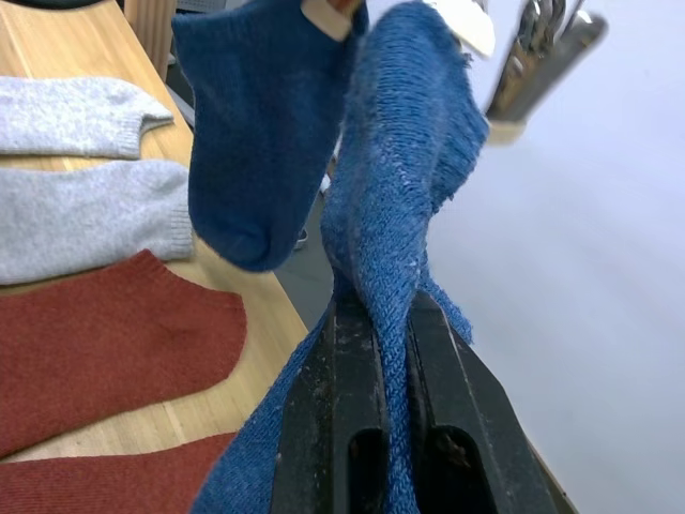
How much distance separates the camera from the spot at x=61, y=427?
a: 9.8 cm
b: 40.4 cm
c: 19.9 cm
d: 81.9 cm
c
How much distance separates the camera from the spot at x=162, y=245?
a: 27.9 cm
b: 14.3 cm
a
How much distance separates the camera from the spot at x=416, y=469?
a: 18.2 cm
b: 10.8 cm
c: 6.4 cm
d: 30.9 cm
c
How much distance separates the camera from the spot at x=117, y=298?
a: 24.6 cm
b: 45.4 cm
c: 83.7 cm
a
